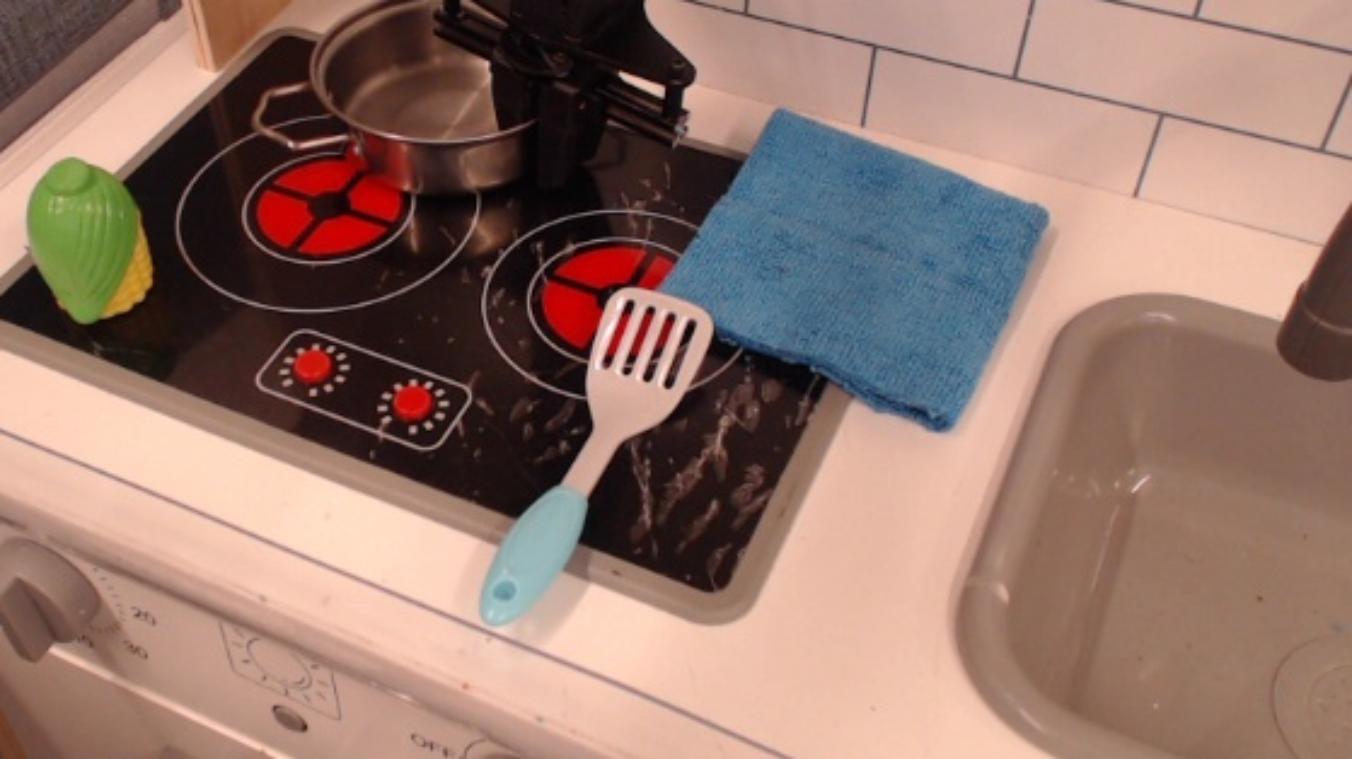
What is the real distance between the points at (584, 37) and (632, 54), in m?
0.017
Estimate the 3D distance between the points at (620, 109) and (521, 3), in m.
0.048
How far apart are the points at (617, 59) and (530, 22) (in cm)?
3.3
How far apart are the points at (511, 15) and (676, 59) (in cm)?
5.8
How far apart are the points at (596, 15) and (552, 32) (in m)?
0.015
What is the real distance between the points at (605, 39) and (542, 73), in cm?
3.2
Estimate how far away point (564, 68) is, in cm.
49.8
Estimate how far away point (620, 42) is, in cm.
47.9
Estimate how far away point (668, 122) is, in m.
0.482
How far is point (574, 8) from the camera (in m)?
0.467
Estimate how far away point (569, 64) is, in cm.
50.0
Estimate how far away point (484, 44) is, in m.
0.510
